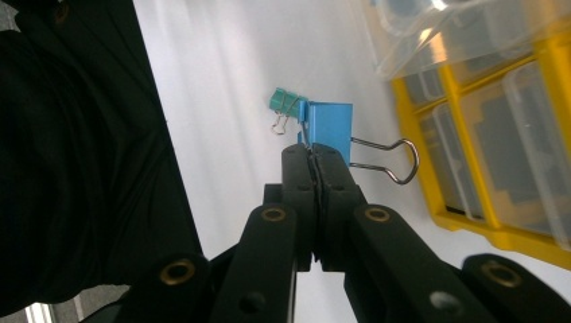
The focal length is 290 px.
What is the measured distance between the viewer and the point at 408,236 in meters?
0.066

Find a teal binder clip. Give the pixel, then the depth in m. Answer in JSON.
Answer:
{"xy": [280, 101], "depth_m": 0.358}

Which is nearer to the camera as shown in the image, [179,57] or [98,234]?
[179,57]

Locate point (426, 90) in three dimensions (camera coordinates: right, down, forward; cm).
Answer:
(13.8, -6.9, 28.5)

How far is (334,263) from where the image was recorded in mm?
86

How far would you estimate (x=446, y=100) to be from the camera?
26.5 cm

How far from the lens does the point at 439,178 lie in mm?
333

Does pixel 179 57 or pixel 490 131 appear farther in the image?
pixel 179 57

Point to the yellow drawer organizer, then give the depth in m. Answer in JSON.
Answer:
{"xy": [498, 222], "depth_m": 0.244}

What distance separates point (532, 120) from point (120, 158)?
0.445m

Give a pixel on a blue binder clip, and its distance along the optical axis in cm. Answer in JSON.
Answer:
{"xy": [331, 125], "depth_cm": 13.3}

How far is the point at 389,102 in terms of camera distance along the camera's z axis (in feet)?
1.226

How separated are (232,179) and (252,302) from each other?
1.080 feet

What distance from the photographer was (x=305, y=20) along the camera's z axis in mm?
379

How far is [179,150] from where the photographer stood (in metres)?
0.375

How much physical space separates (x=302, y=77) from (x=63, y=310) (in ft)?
4.380

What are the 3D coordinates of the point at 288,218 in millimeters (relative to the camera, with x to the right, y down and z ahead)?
(1, 14, 74)

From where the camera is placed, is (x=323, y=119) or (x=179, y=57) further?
(x=179, y=57)

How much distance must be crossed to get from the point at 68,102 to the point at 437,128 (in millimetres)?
451

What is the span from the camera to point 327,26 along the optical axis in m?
0.378
